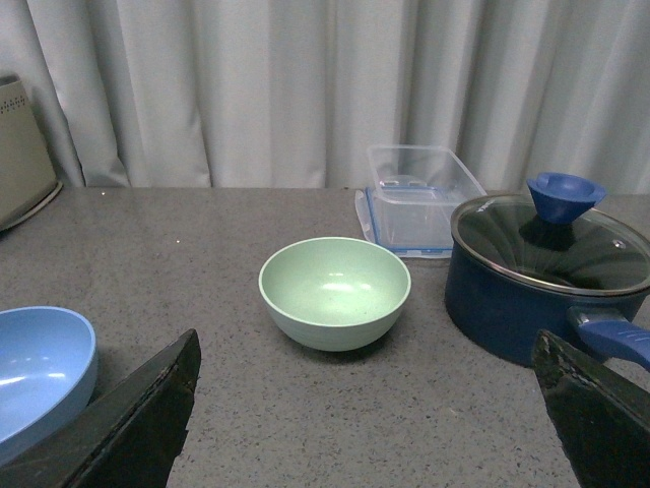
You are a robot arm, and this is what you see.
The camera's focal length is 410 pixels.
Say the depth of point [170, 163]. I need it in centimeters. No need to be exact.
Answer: I'd say 68 cm.
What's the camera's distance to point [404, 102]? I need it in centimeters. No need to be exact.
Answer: 64 cm.
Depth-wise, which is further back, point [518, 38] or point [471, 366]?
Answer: Point [518, 38], I'd say.
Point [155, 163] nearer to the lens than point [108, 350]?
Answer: no
